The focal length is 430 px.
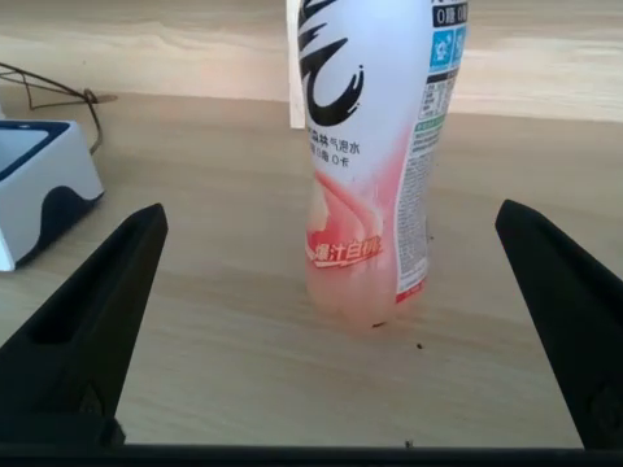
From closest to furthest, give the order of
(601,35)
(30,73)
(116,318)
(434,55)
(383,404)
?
(116,318) < (434,55) < (383,404) < (601,35) < (30,73)

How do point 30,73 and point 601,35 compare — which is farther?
point 30,73

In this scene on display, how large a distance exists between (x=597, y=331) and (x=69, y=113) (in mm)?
670

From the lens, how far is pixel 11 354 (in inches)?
2.75

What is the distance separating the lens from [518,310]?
24.3 centimetres

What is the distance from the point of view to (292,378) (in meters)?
0.21

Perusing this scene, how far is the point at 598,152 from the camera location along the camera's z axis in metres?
0.43

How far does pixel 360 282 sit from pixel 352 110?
0.08 meters

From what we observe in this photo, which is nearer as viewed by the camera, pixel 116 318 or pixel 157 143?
pixel 116 318

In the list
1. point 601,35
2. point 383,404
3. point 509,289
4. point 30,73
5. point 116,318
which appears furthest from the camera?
point 30,73

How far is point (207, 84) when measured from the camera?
636 millimetres

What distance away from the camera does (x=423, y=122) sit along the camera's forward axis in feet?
0.55

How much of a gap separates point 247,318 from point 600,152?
15.85 inches

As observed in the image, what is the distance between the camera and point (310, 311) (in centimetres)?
24.7

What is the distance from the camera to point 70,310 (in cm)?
8.2

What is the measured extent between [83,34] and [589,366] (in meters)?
0.78

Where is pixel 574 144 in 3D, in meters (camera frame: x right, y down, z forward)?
(0.277, -0.094, 0.452)

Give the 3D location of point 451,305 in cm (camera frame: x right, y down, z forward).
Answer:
(8.1, 4.2, 24.8)

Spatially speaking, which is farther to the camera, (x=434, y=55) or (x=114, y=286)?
(x=434, y=55)

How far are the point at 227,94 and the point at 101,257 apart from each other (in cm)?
58.8

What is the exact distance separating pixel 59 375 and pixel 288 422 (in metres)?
0.14

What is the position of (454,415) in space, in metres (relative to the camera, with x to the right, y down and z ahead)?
(0.064, 0.082, 0.191)

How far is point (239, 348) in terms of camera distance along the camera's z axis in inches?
8.85
